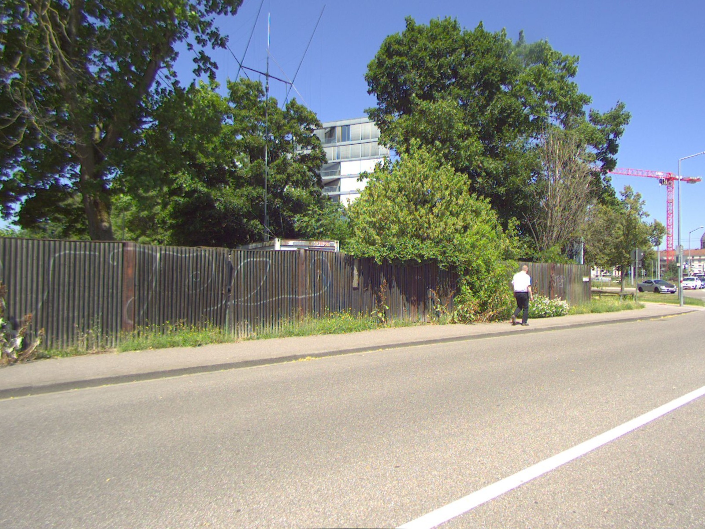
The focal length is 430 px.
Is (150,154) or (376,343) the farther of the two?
(150,154)

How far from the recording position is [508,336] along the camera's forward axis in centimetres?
1093

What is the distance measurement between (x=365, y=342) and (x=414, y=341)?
1298mm

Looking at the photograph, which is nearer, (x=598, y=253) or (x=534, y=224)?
(x=534, y=224)

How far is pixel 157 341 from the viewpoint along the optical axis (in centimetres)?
872

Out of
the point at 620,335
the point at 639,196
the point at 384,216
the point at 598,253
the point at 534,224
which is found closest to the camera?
the point at 620,335

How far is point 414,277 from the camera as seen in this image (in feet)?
44.7

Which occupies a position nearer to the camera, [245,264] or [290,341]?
[290,341]

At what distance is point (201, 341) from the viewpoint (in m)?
9.01

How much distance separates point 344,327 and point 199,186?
64.8 ft

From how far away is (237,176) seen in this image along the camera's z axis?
100ft

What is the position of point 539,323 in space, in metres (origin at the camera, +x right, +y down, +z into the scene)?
(5.65, 1.72, 13.06)

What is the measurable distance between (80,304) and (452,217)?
1270 cm

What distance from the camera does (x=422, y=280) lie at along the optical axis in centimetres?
1379

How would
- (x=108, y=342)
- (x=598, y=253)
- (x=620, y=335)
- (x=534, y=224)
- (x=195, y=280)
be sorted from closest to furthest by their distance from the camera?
(x=108, y=342), (x=195, y=280), (x=620, y=335), (x=534, y=224), (x=598, y=253)

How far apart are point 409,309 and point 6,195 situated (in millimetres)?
15420

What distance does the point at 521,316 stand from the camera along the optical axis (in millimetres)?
13367

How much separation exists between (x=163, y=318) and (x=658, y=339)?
11417 mm

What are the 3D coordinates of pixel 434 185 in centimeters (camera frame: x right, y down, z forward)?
(327, -303, 1729)

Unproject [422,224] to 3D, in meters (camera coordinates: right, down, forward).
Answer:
(2.61, -1.43, 16.15)

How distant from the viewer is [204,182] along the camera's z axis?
28.2 meters

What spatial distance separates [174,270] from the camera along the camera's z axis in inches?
361

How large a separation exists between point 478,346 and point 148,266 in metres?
7.12
